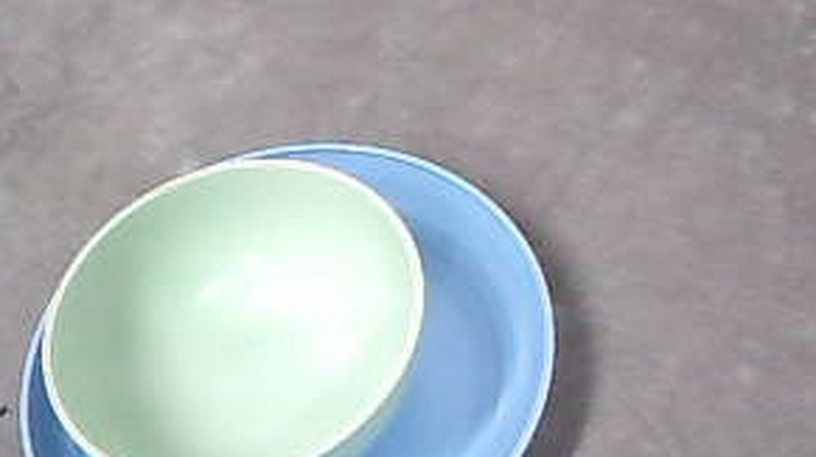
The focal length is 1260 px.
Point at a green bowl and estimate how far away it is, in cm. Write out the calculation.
Location: (234, 323)
Endpoints: (46, 330), (419, 330)
Apparent size = 419 - 46 = 373 px
Actual size ≈ 13.3 cm
Distance = focal length · actual size / apparent size = 1260 · 13.3 / 373 = 44.9 cm
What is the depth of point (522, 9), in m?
0.55
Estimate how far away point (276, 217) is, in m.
0.47
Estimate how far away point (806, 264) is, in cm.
45.2
